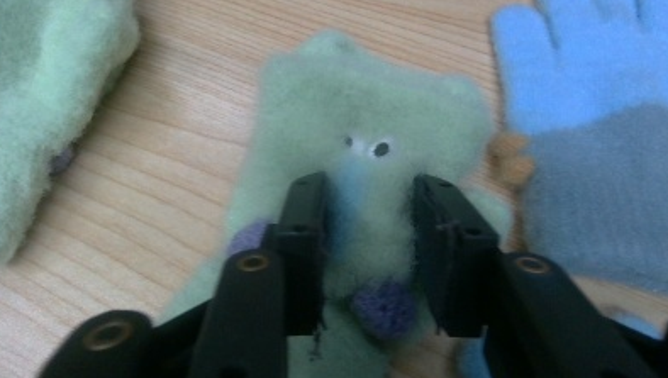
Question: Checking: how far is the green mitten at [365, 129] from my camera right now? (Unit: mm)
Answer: It's 95 mm away.

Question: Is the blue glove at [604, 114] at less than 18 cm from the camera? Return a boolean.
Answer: True

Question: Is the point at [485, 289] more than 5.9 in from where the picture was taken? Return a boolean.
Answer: False

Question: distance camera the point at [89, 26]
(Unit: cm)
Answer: Approximately 11.3 cm.

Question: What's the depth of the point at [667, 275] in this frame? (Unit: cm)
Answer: Depth: 9.5 cm.

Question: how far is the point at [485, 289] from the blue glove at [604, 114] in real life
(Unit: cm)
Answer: I get 9.0 cm.

